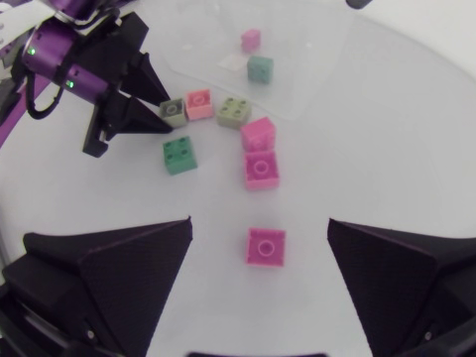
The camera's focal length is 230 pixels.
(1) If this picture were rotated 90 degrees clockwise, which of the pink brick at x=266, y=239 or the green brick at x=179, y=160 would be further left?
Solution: The pink brick
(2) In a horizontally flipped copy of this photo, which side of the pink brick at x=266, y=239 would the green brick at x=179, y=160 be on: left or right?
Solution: Right
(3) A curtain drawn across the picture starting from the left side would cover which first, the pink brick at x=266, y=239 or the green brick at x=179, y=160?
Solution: The green brick
